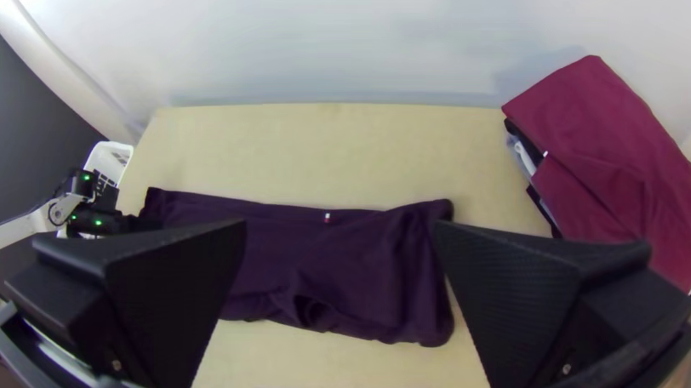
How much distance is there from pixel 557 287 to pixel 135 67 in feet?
3.089

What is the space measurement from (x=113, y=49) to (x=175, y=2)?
36.9cm

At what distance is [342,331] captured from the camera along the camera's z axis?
0.341 meters

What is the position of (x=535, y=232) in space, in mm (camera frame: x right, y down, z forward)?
(243, 58, 318)

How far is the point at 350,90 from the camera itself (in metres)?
0.550

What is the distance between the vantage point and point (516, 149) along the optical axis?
30.6cm

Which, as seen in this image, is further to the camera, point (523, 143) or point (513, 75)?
point (513, 75)

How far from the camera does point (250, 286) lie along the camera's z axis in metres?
0.402

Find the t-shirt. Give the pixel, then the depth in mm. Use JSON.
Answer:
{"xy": [345, 265], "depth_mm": 375}

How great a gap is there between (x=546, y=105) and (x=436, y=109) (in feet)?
0.647

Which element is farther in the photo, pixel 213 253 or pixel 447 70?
pixel 447 70

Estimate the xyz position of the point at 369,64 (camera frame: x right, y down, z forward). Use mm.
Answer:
(43, -225, 473)

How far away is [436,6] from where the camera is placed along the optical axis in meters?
0.335

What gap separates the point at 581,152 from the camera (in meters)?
0.220

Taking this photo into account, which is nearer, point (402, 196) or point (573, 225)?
point (573, 225)

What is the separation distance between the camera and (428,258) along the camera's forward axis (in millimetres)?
339

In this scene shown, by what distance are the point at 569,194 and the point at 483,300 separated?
0.243 m

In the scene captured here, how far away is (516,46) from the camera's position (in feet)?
1.150
